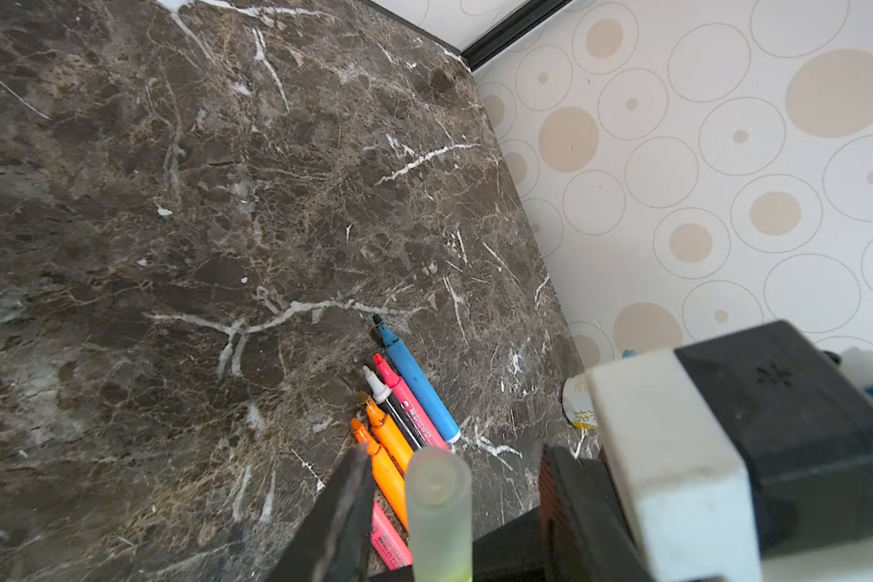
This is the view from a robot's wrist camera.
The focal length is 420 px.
Q1. Depth reading at the white cap seen at (x=380, y=391), in inches? Return JSON.
A1. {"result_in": 12.1}

Q2. Do I correct left or right to get aligned with the white cap seen at (x=380, y=391)? Return JSON.
A2. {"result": "left"}

